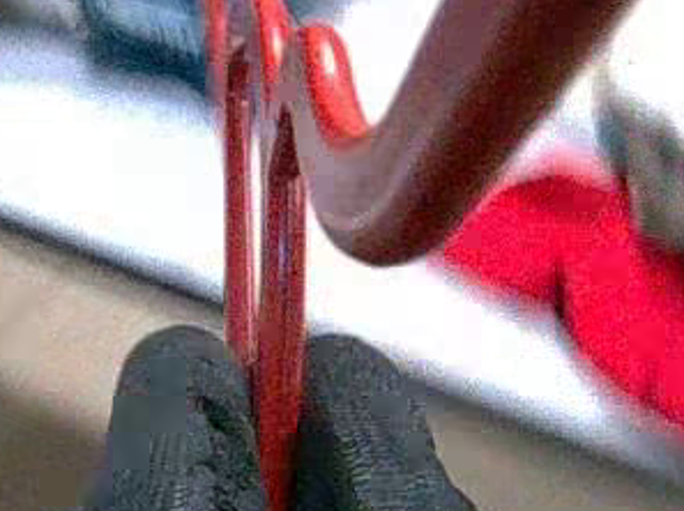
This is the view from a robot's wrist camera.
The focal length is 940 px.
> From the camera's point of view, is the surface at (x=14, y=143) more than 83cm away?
No.
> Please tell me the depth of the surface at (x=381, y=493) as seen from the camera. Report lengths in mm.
About 66mm.
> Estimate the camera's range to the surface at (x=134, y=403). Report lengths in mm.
About 74mm.
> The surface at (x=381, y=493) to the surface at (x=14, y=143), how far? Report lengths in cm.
About 33.6cm.
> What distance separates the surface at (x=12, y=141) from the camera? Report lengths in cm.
About 36.8cm.
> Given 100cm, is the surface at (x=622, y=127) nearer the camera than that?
Yes.
